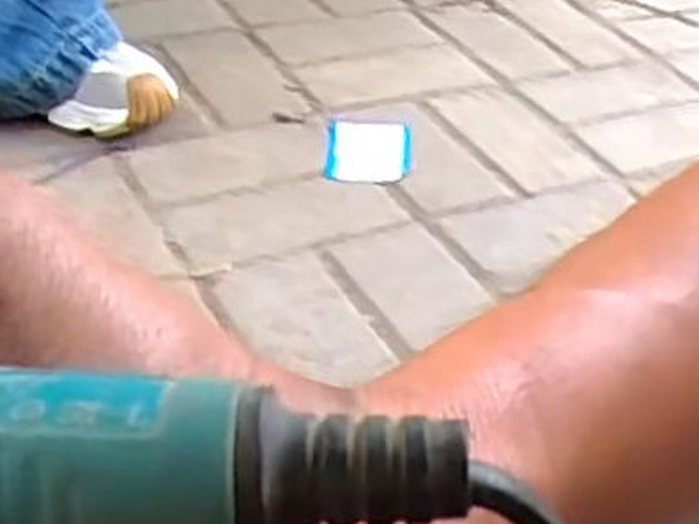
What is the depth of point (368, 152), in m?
0.96
